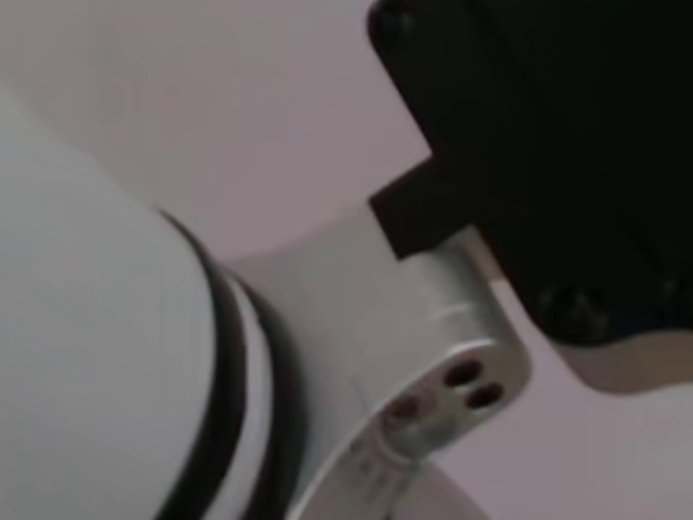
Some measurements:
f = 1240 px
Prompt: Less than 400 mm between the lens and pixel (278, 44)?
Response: nope

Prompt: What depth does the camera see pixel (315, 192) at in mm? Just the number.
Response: 560

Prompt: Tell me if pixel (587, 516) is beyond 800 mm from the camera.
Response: nope

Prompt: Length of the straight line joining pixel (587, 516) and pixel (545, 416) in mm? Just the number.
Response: 49

